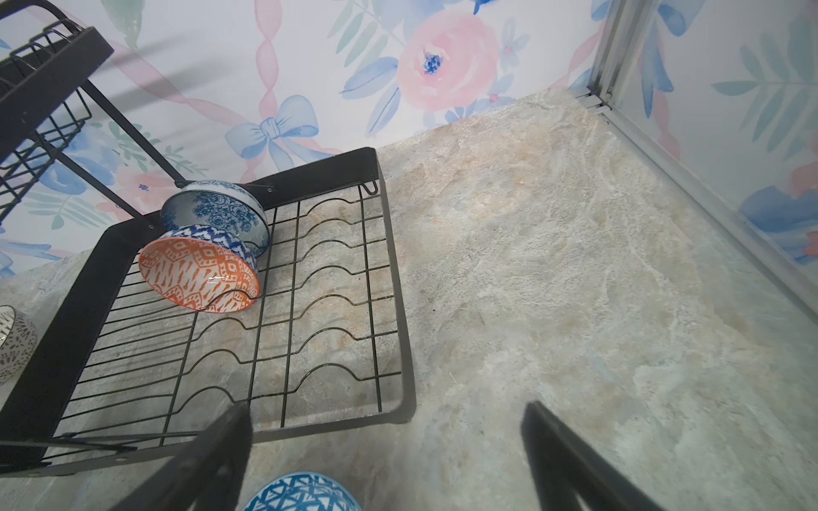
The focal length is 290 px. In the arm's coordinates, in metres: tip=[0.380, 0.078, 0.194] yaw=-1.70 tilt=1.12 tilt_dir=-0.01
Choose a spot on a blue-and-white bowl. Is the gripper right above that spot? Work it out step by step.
Blue-and-white bowl: at (217, 211)
Going straight down, the gripper lands at: (438, 456)
Offset right in the image ≈ -0.259 m
Offset up in the image ≈ 0.261 m
Image right, in the arm's axes = (cos(yaw), sin(yaw)) = (cos(-1.70), sin(-1.70)) = (-0.129, -0.992)
Image up, in the arm's axes = (-sin(yaw), cos(yaw)) = (0.992, -0.129)
Move = offset right * image right + offset up * image up = -0.259 * (-0.129, -0.992) + 0.261 * (0.992, -0.129) = (0.292, 0.223) m
Goal = tip + move = (0.380, 0.078) + (0.292, 0.223) = (0.672, 0.301) m
Length of the move = sqrt(0.292^2 + 0.223^2) = 0.367 m
Lined up (within 0.02 m)? 0.367 >= 0.02, so no
